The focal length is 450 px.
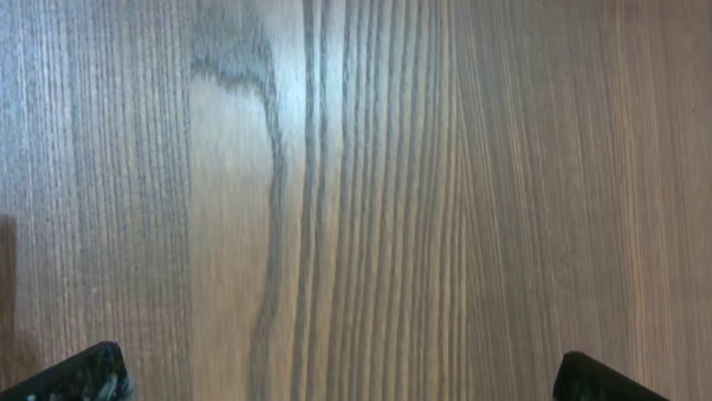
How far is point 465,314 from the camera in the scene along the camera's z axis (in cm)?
26.0

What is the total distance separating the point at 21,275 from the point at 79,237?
0.094 feet

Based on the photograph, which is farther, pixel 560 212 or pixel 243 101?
pixel 560 212

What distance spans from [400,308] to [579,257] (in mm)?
127

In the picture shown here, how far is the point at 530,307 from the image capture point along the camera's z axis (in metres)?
0.273

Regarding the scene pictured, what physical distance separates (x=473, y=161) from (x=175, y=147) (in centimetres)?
16.8

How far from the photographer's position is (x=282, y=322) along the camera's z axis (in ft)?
0.750

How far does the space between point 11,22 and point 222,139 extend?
10.8 centimetres

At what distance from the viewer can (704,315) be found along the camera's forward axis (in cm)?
31.5

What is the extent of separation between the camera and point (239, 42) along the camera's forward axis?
9.35 inches

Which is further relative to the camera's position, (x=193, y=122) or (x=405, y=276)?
(x=405, y=276)

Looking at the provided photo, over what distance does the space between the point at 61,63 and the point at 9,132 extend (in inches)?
1.58

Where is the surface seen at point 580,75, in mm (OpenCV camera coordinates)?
(150, -83, 304)

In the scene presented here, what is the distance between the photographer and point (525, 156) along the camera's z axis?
284mm

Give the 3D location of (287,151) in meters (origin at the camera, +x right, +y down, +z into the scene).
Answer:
(-0.036, -0.026, 0.239)

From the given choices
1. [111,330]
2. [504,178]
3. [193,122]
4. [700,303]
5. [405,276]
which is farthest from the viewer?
[700,303]

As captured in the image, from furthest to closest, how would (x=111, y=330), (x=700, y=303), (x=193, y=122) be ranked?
(x=700, y=303)
(x=193, y=122)
(x=111, y=330)

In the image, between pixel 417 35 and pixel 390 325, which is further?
pixel 417 35

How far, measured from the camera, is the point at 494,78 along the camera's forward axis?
0.928ft

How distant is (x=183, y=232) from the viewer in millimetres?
219

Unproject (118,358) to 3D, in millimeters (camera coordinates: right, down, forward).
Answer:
(-50, 33, 92)

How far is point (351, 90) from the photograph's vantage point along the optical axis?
253mm

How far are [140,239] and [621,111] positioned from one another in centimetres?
31.1
